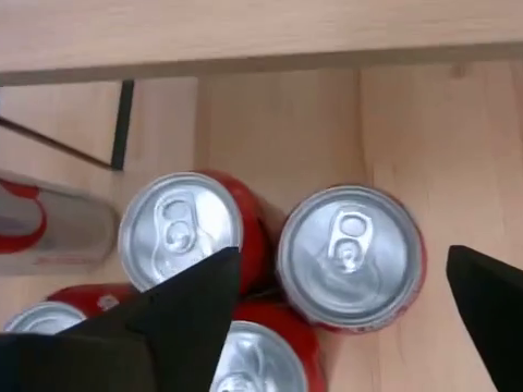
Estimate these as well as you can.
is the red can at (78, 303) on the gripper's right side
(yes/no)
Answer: No.
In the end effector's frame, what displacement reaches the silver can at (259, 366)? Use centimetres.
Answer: left by 3.2 / down by 5.6 / forward by 1.1
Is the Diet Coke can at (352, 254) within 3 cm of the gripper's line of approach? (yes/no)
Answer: Yes.
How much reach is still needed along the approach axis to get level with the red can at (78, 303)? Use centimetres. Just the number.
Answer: 3.5
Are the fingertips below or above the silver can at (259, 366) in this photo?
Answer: Above.
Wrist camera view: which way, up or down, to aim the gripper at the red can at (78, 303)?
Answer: down
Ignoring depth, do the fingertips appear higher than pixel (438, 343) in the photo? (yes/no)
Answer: Yes.
